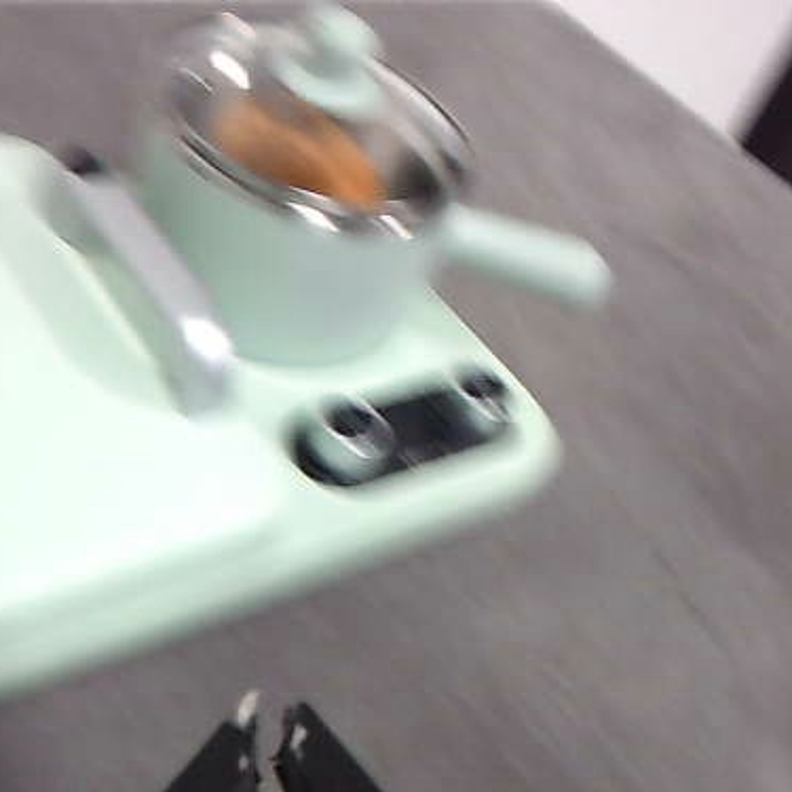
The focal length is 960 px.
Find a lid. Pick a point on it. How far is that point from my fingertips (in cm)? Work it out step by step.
Where the fingertips would meet: at (279, 738), depth ≈ 12.3 cm
Lid: at (290, 106), depth ≈ 43.9 cm
Ahead = object depth − fingertip depth = 43.9 − 12.3 = 31.6 cm
Right of the fingertips ≈ 0.8 cm
Down from the fingertips ≈ -21.3 cm
Distance = √(ahead² + right² + down²) = √(31.6² + 0.8² + (-21.3)²) = 38.1 cm
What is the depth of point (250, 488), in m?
0.372
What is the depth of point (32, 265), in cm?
41.9
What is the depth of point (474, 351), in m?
0.523
